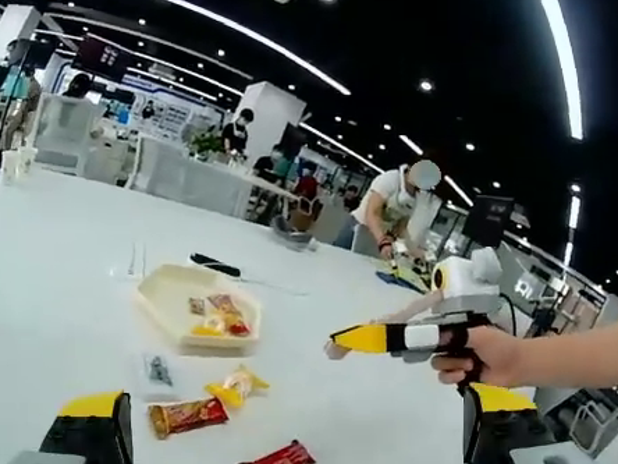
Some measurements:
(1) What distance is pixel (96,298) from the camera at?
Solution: 33.9 centimetres
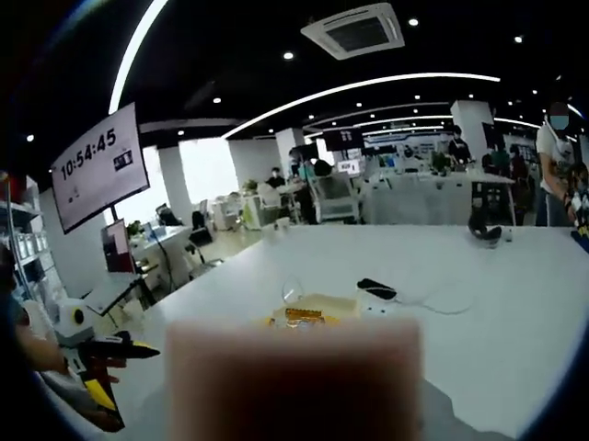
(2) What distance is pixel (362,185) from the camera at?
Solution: 247.3 centimetres
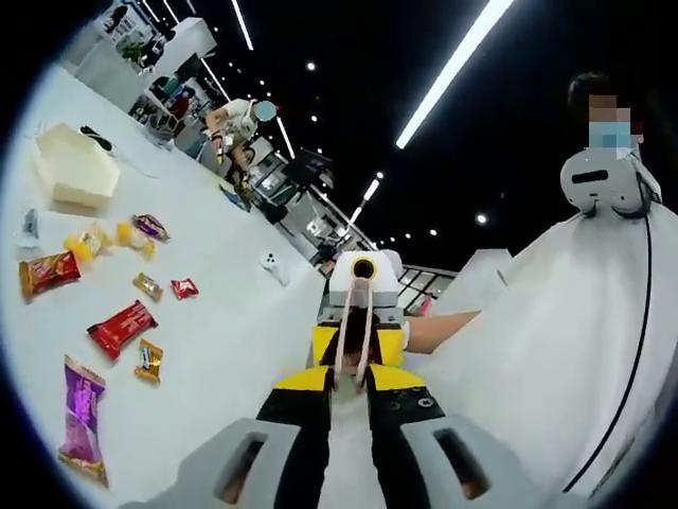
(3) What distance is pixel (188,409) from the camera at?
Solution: 13.3 centimetres
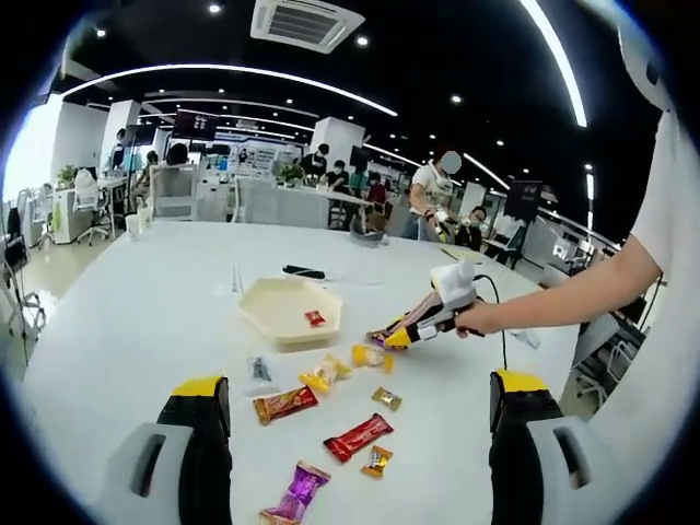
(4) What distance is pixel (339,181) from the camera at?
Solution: 395.0 centimetres
